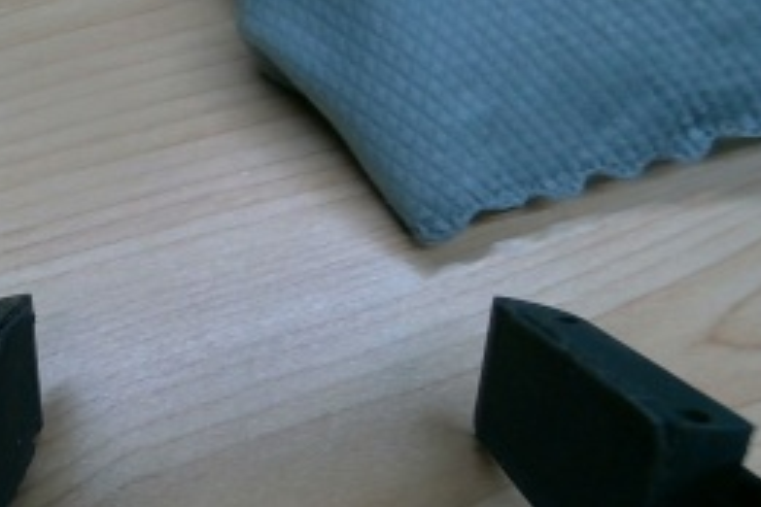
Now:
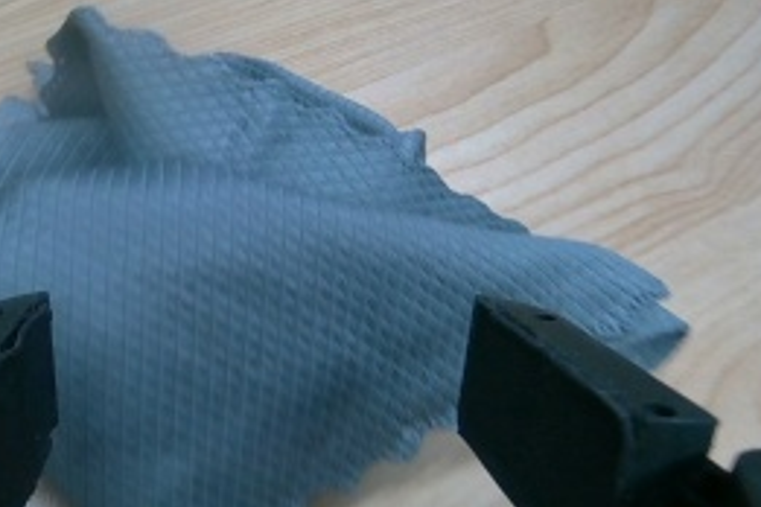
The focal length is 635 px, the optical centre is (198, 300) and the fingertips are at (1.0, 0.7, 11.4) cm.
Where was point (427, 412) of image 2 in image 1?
[718, 116]
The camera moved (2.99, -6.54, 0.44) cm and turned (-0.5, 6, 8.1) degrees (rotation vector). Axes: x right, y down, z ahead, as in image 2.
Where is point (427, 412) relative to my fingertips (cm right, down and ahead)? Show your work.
In image 1: (718, 116)
Lens distortion: small
Without the rotation = (718, 116) rotated by (0.5, -6, -8.1) degrees = (588, 61)
Shift in y = 61 − 412 = -351 px
Pixels from centre = 61 − 300 = -239 px
Depth = (focal length × move down − pixels from centre × move ahead) ÷ shift = (635 × (-6.54) − (-239) × 0.44) ÷ (-351) = (-4152.9 − (-105.16)) ÷ (-351) = -4047.74 ÷ (-351) = 11.5 cm
Right of the camera = (x − centre x) × depth ÷ focal length = (427 − 198) × 11.5 ÷ 635 = 4.1 cm
Down from the camera = (y − centre y) × depth ÷ focal length = (412 − 300) × 11.5 ÷ 635 = 2.0 cm
Offset = (right, down, depth) − fingertips = (4.1, 2.0, 11.5) − (1.0, 0.7, 11.4) = (3.1, 1.3, 0.1) cm
Between the fingers? maybe
